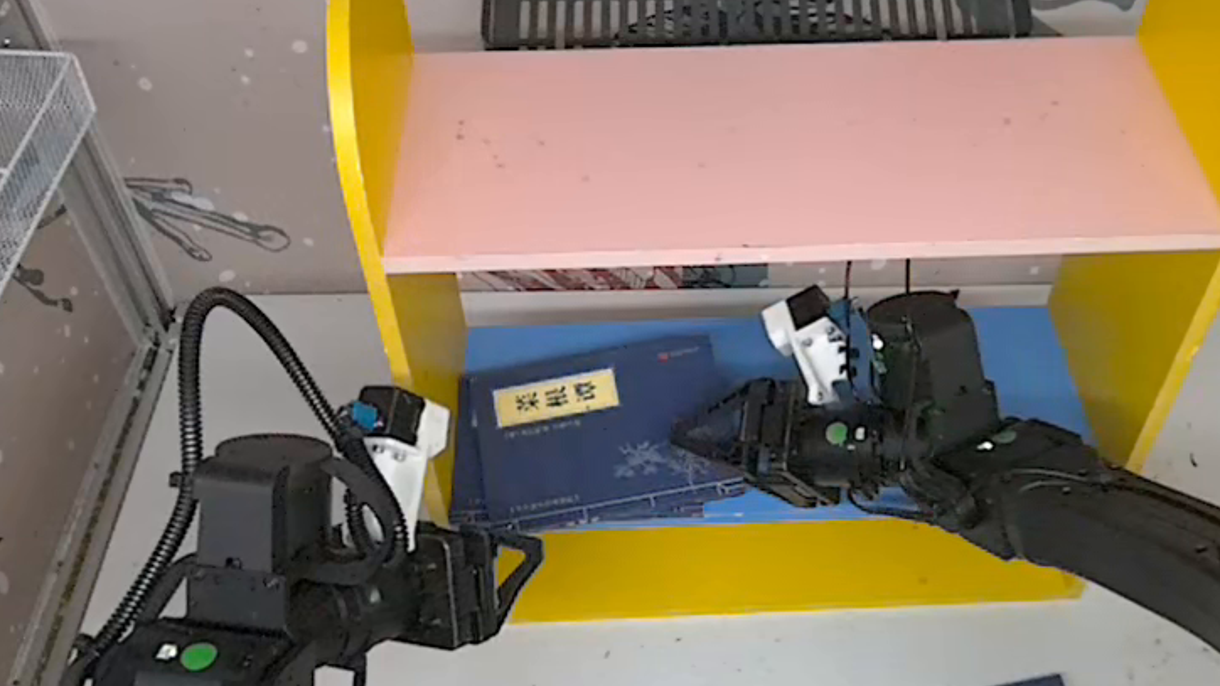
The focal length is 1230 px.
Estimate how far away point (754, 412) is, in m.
0.819
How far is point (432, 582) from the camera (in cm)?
68.4
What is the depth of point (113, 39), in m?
1.035
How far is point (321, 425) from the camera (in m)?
0.675
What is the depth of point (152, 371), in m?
1.239
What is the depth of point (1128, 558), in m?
0.620
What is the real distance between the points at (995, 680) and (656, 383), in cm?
34.7
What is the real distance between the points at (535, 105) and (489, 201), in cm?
8.6
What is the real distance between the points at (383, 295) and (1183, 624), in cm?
46.4
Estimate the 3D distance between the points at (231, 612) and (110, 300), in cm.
74.6
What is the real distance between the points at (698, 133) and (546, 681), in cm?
45.3
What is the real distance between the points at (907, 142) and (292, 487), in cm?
42.0
